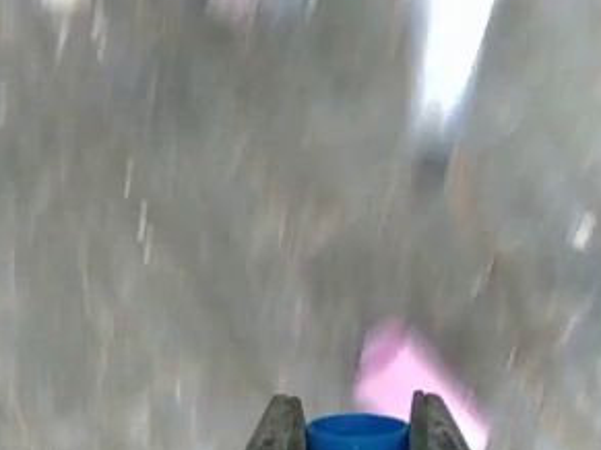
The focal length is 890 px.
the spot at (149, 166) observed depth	28 cm
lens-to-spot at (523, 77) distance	24 cm
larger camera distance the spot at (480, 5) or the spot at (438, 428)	the spot at (480, 5)
